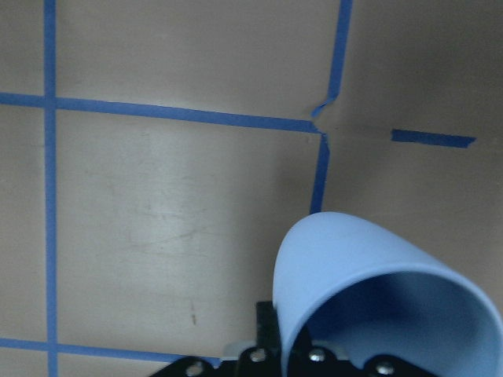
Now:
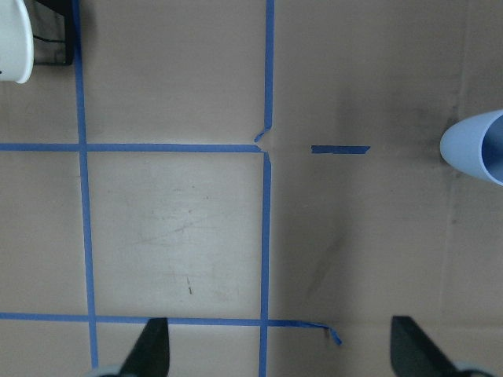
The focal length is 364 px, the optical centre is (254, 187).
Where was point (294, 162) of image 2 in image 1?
[363, 153]
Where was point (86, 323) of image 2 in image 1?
[44, 352]
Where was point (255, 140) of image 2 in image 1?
[311, 115]
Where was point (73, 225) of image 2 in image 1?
[30, 217]
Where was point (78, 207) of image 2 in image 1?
[39, 191]
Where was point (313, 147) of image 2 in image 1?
[394, 132]
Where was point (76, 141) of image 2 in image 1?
[41, 92]
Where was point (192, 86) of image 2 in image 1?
[224, 23]
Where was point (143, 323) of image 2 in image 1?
[124, 358]
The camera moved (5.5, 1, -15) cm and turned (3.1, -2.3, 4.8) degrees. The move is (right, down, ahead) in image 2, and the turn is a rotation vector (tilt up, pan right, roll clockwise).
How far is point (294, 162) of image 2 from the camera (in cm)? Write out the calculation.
Match in image 1: (363, 153)
Lens distortion: small
Corrected for the turn = (363, 153) rotated by (-3.1, 2.3, -4.8) degrees = (376, 163)
Shift in x = 376 - 294 = 82 px
Pixels from centre = 376 - 254 = 122 px
Depth = (focal length · move right - pixels from centre · move ahead) / shift = (364 · 5.5 - 122 · (-15)) / 82 = (2002 - (-1830)) / 82 = 3832 / 82 = 46.7 cm
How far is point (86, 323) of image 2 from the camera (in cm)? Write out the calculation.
Match in image 1: (44, 352)
Lens distortion: small
Corrected for the turn = (44, 352) rotated by (-3.1, 2.3, -4.8) degrees = (73, 389)
Shift in y = 389 - 323 = 66 px
Pixels from centre = 389 - 187 = 202 px
Depth = (focal length · move down - pixels from centre · move ahead) / shift = (364 · 1 - 202 · (-15)) / 66 = (364 - (-3030)) / 66 = 3394 / 66 = 51.4 cm
